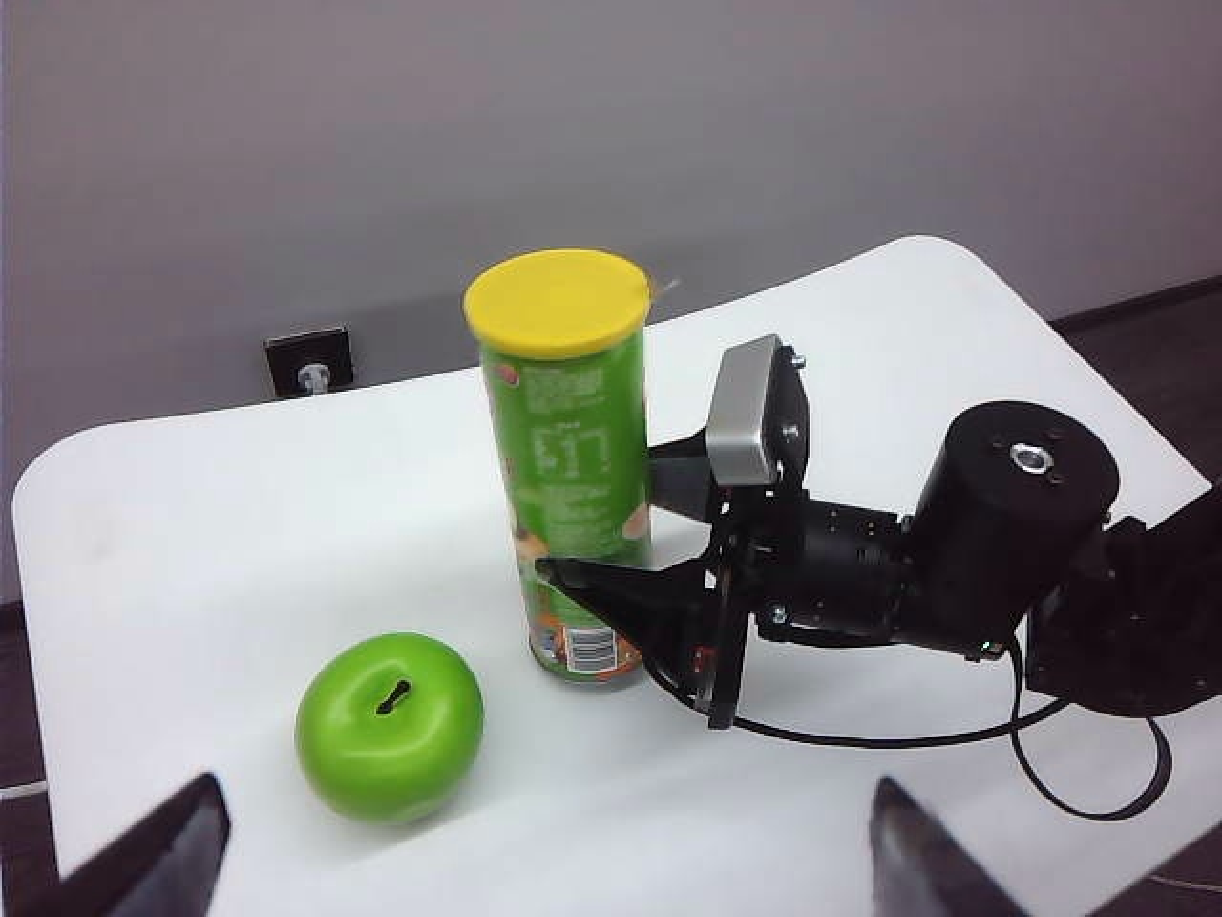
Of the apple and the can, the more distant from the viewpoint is the apple.
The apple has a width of 3.0 in.
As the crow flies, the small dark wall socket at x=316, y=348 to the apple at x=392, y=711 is 28.1 in.
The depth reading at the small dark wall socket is 39.1 in.
